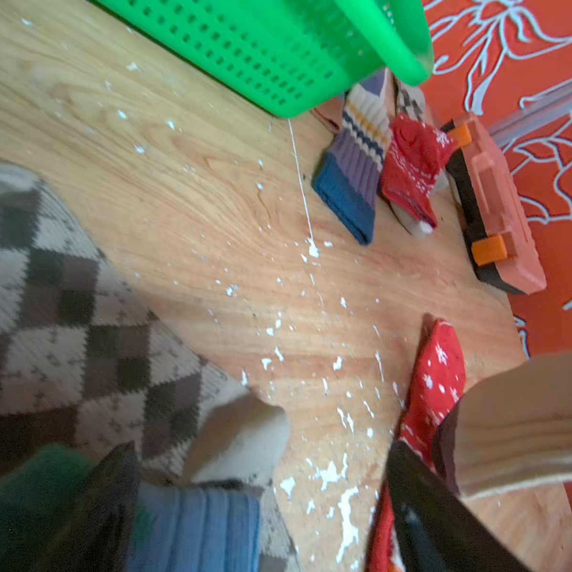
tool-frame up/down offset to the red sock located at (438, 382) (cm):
12 down
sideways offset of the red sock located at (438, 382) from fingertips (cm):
16 to the right
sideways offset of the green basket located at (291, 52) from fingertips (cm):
2 to the right
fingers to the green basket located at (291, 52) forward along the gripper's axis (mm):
149
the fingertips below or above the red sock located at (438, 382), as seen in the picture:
below
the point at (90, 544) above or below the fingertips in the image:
below
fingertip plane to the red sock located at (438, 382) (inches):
6
